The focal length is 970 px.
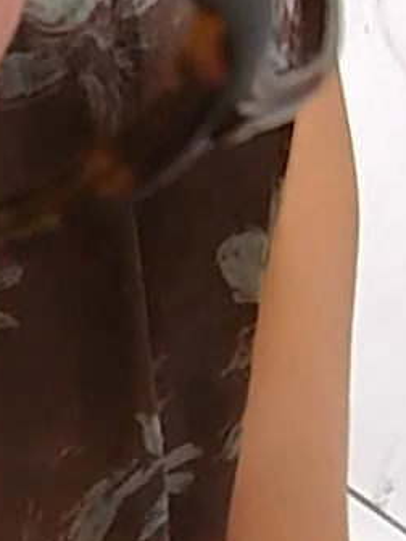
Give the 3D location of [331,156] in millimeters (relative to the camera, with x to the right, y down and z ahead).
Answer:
(38, -33, 296)

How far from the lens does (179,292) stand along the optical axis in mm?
246

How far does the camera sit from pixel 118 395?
8.95 inches

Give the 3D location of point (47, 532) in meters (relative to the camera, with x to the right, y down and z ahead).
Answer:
(-0.038, 0.064, 0.231)

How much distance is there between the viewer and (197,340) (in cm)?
24.7

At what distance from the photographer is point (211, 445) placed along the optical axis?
253mm

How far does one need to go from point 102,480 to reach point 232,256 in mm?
64

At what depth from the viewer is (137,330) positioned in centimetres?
22.6

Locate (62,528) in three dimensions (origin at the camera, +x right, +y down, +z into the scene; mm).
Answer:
(-35, 64, 232)

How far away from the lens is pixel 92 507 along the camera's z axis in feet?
0.769

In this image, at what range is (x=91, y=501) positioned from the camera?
0.234m

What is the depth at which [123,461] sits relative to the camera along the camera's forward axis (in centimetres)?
23.2

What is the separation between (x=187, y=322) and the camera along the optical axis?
24.7 cm
